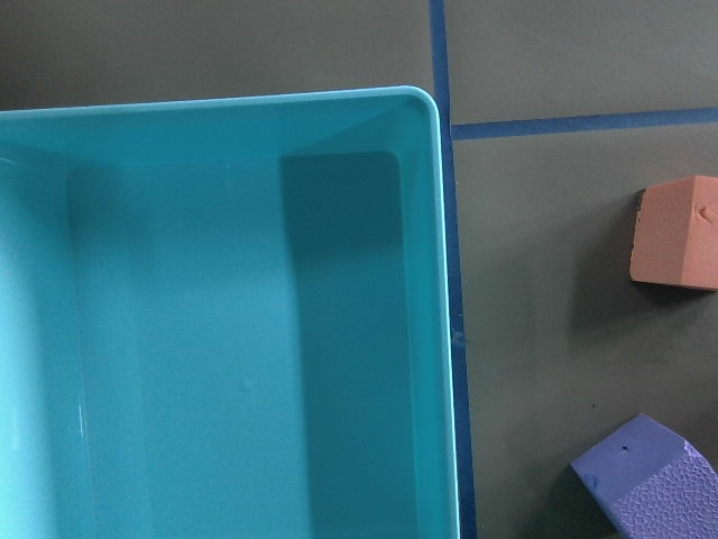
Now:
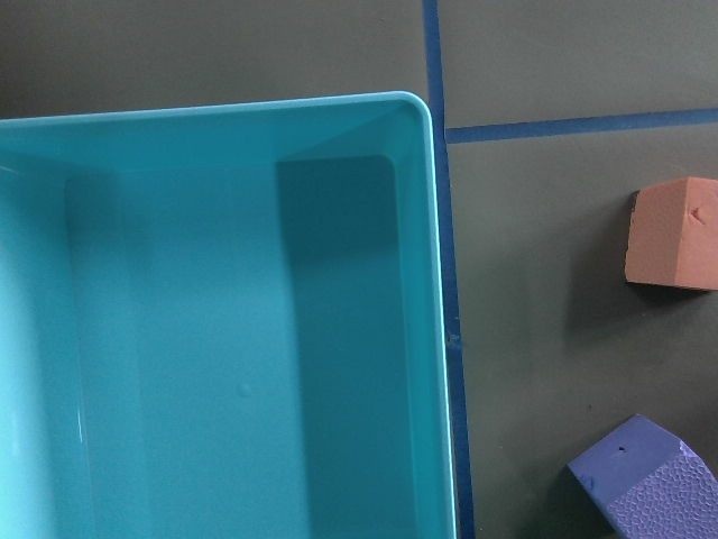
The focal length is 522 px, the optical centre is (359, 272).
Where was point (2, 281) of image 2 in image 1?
[4, 274]
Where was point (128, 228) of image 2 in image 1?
[131, 222]
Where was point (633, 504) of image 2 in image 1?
[637, 504]
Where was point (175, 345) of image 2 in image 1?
[177, 340]
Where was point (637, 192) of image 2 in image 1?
[643, 191]
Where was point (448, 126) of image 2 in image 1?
[453, 122]
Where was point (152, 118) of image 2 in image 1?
[157, 110]
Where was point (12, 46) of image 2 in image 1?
[16, 38]
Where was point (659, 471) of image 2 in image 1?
[663, 470]
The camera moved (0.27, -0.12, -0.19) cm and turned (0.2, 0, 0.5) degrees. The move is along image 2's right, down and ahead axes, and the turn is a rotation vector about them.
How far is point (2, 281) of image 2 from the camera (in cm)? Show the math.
Same point in image 1: (4, 274)
Lens distortion: small
Corrected for the turn = (4, 274) rotated by (-0.2, 0, -0.5) degrees = (4, 279)
Disparity in x = 4 − 2 = 2 px, too small to triangulate
Estimated depth ≈ 29.6 cm
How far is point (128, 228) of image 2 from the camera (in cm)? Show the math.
Same point in image 1: (131, 222)
Lens distortion: small
Corrected for the turn = (131, 222) rotated by (-0.2, 0, -0.5) degrees = (131, 226)
Disparity in x = 131 − 128 = 3 px, too small to triangulate
Estimated depth ≈ 34.5 cm
